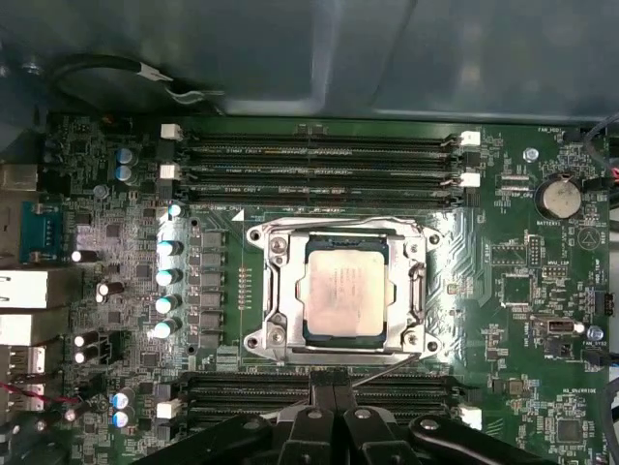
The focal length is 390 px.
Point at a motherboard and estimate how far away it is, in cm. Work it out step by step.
Position in the image: (250, 252)
Endpoints: (82, 289), (612, 297)
Span in pixels = sqrt((612 - 82)**2 + (297 - 289)**2) = 530 px
True span ~ 27.7 cm
Distance = focal length * true span / span in pixels = 390 * 27.7 / 530 = 20.4 cm
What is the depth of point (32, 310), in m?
0.17
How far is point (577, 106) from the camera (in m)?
0.18
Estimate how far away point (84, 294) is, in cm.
19.9
